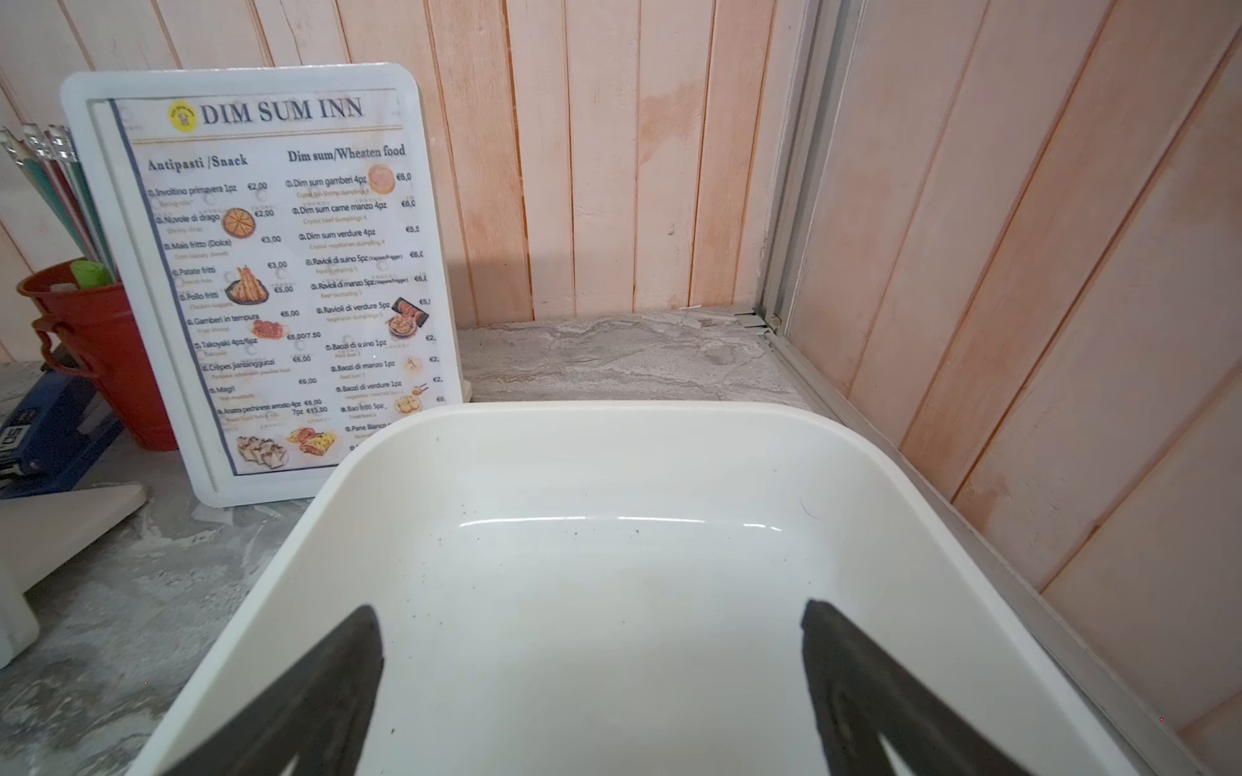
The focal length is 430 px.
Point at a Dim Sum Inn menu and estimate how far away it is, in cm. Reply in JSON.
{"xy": [291, 222], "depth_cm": 23.7}
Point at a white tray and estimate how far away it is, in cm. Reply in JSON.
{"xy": [588, 556], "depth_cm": 23.3}
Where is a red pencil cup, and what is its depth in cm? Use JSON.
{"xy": [88, 316], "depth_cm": 26.6}
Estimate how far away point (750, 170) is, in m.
0.444
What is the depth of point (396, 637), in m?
0.206
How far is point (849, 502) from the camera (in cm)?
20.2
